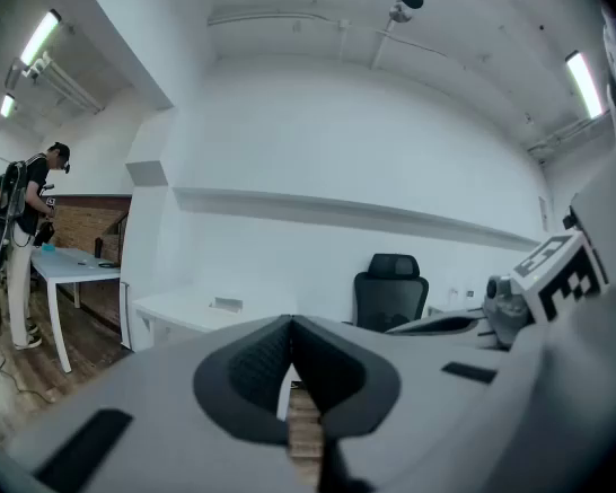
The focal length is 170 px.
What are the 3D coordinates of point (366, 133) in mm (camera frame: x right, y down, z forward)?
(480, -891, 1166)

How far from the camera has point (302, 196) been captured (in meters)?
1.13

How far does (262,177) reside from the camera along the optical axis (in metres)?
1.09

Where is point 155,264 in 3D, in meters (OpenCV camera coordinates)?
(-1.107, 0.155, 0.972)

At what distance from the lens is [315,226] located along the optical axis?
4.162 ft

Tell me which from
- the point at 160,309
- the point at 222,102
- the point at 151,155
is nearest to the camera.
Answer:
the point at 160,309

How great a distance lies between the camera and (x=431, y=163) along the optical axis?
3.963 ft

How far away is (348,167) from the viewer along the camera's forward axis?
3.740 ft

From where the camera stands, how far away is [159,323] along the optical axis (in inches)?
23.79

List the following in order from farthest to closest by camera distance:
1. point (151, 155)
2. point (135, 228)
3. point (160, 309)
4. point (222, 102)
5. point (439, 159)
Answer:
point (439, 159)
point (222, 102)
point (135, 228)
point (151, 155)
point (160, 309)

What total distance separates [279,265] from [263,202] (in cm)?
49.7

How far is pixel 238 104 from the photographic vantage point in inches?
42.95

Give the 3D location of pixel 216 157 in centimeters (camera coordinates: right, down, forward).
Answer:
(-68.5, -66.4, 106.4)

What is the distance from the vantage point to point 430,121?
1238 mm

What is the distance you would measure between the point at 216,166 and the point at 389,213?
4.621 feet

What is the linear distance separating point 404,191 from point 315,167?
70.0 centimetres

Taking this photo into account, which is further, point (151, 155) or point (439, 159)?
point (439, 159)

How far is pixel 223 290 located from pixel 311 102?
5.528ft

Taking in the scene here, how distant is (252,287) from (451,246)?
1.80 m

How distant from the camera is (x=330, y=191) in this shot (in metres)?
1.12

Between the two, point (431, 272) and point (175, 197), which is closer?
point (175, 197)

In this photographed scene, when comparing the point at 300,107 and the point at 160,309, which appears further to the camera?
the point at 300,107

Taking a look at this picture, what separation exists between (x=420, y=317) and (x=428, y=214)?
30.86 inches
